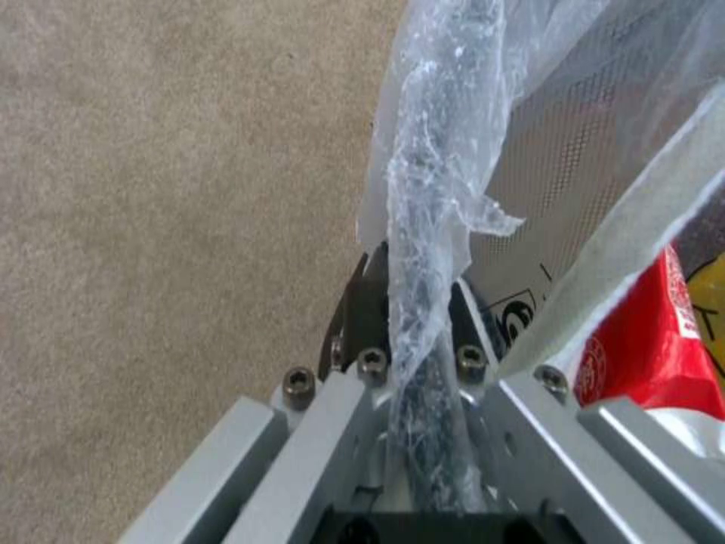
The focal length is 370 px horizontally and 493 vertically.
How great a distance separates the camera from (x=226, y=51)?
1.439ft

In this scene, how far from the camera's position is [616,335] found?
20.8cm

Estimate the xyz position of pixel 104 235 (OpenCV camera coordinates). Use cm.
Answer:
(-24.0, -2.8, 34.1)

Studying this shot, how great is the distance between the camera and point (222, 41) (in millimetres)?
442

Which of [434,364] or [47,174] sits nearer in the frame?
[434,364]

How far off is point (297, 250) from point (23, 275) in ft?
0.78

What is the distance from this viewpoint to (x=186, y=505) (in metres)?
0.06

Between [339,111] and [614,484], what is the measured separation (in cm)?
42.8

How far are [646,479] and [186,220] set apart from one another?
0.38 m

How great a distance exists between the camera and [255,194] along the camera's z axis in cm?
38.8

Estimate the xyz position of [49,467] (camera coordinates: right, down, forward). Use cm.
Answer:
(-23.9, 11.0, 28.0)

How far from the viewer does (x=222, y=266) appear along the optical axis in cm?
35.7

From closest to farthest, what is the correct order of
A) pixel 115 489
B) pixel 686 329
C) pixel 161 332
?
1. pixel 686 329
2. pixel 115 489
3. pixel 161 332

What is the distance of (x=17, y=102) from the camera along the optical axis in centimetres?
36.2

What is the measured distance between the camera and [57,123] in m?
0.36

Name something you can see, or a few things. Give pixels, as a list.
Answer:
- liner (424,248)

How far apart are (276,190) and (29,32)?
28.9 centimetres

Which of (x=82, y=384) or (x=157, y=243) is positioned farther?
(x=157, y=243)
